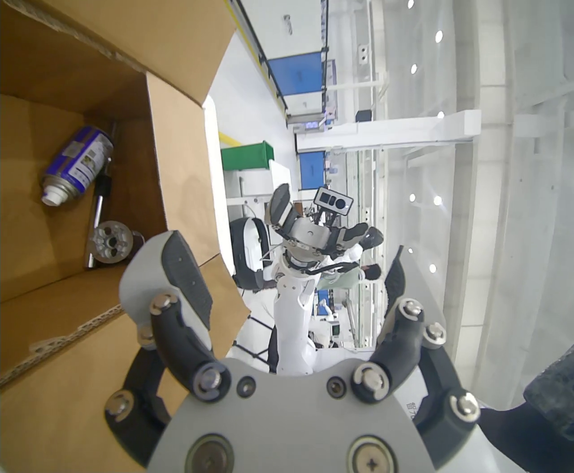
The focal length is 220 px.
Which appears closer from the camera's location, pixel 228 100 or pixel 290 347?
pixel 290 347

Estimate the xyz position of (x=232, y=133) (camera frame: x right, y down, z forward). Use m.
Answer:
(-0.694, -1.189, 2.445)

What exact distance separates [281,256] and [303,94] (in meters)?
5.358

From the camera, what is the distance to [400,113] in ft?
22.119

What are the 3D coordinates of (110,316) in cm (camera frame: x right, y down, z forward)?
(-15.9, 7.0, 17.8)

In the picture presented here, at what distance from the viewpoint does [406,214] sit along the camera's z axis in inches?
289.07

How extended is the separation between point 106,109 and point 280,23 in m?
3.387

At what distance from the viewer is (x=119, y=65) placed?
191 mm

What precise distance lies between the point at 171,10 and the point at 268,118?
4.308 metres

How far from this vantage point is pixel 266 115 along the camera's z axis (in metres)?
3.878

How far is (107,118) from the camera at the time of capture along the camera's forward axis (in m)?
0.312

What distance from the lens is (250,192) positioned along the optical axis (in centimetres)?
274.2

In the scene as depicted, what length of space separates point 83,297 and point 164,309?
8.91 inches

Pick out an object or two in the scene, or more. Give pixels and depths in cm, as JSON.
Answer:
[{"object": "spray can", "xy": [78, 163], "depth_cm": 24.3}]

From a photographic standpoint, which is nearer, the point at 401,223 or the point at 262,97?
the point at 262,97

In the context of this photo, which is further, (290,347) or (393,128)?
(393,128)

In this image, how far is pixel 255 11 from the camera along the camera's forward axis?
2.344 m

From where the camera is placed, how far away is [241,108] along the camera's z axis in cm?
269.7
